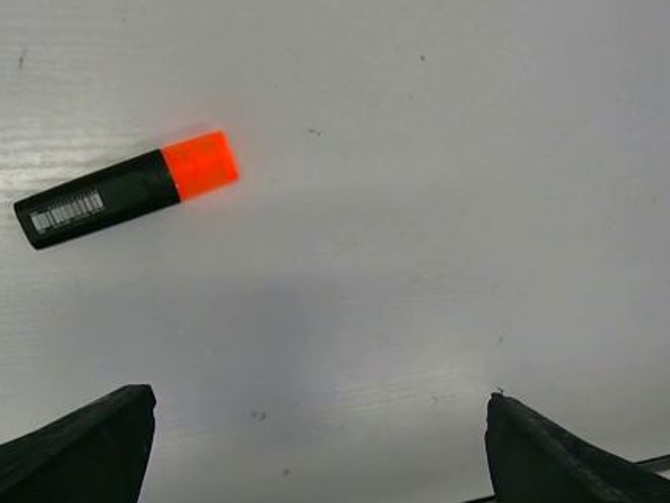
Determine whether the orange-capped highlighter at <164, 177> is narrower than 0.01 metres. No.
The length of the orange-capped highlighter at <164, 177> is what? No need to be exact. 0.10 metres.
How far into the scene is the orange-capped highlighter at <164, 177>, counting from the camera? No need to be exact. 0.30 metres.
